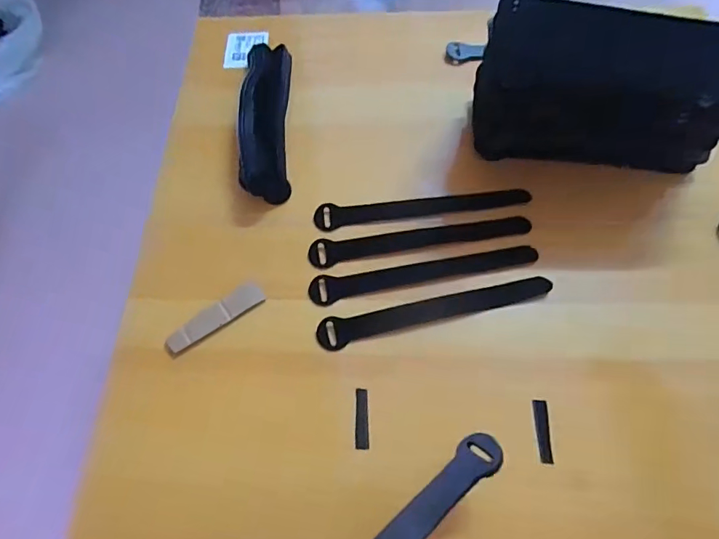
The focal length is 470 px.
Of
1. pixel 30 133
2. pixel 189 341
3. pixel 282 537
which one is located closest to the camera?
pixel 189 341

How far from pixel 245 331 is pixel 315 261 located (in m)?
0.12

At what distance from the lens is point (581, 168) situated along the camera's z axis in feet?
1.72

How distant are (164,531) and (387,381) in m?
0.27

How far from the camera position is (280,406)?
19.89 inches

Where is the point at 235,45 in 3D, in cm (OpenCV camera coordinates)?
(-14.6, -26.3, 53.9)

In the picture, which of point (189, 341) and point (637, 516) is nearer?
point (189, 341)

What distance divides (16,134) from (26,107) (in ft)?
0.27

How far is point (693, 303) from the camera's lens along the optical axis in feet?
1.47

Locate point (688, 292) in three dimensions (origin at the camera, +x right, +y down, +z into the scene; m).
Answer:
(0.302, 0.021, 0.451)

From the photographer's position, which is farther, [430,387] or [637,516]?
[430,387]

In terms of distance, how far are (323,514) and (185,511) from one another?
15.3cm

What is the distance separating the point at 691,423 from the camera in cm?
44.1

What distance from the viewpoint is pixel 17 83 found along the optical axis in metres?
1.22

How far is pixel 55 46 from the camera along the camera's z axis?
126.7cm

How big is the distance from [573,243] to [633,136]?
0.522 ft

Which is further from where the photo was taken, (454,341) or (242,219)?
(454,341)

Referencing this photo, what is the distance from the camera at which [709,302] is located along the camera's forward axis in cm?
44.0

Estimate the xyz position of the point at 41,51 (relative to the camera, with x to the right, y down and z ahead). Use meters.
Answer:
(-0.888, -0.610, 1.245)

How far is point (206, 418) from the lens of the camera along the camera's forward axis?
0.45 m

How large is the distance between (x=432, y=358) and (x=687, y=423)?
0.782 ft

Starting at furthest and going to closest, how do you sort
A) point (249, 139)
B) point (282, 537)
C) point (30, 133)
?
point (30, 133) > point (282, 537) > point (249, 139)

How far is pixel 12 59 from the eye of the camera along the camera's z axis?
3.925 feet
